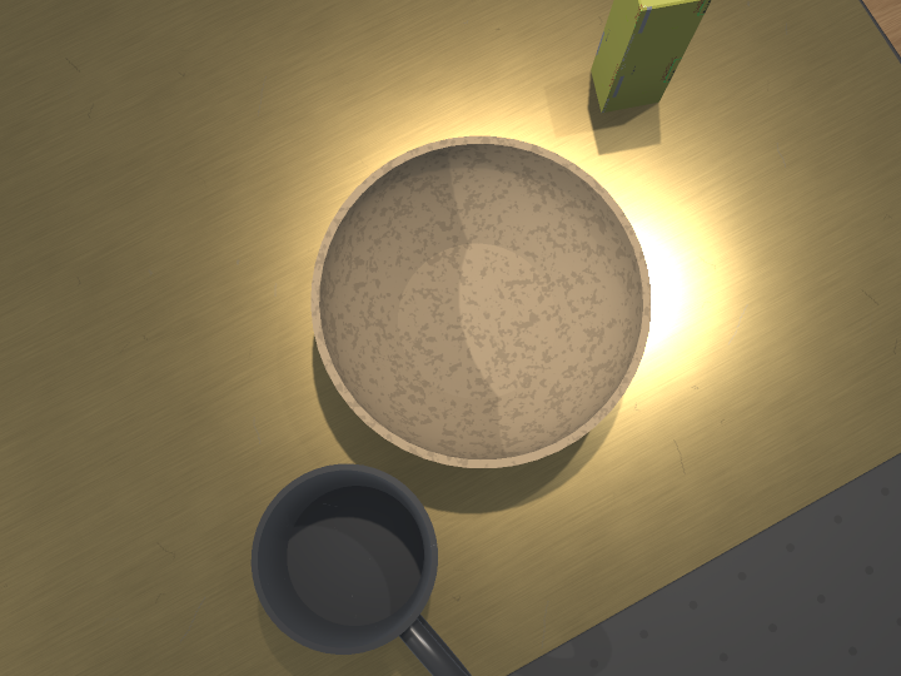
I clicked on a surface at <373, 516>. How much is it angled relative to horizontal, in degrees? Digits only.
0

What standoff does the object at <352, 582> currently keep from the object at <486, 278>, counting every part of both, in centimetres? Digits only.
1.2

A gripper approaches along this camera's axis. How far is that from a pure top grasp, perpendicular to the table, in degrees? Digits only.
11

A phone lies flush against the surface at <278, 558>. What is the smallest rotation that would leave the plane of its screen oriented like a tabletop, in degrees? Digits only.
83

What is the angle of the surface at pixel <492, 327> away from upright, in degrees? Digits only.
90

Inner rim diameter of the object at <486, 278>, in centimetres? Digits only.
13.5

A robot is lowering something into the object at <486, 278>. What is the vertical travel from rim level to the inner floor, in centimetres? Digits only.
4.7

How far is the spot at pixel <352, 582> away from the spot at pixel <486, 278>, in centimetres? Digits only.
15.0

